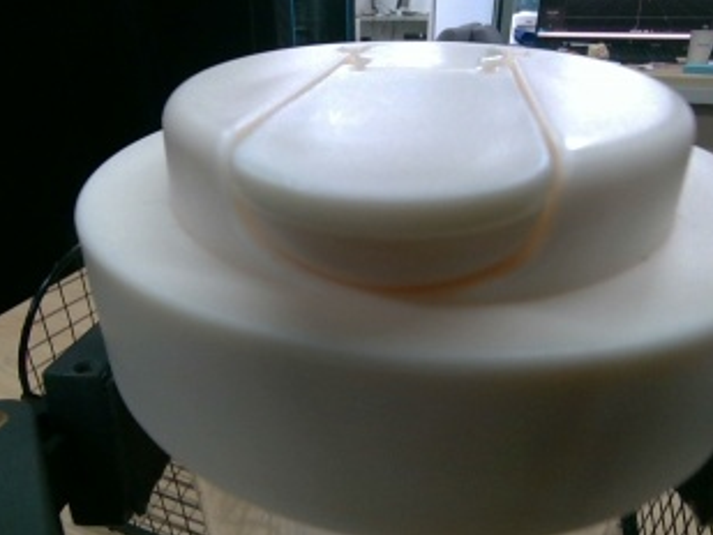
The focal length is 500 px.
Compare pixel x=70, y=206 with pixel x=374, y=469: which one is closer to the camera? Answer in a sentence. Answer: Pretty sure it's pixel x=374, y=469.
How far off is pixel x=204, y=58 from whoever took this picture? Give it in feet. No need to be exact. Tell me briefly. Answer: Roughly 4ft.
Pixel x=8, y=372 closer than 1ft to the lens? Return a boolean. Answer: False
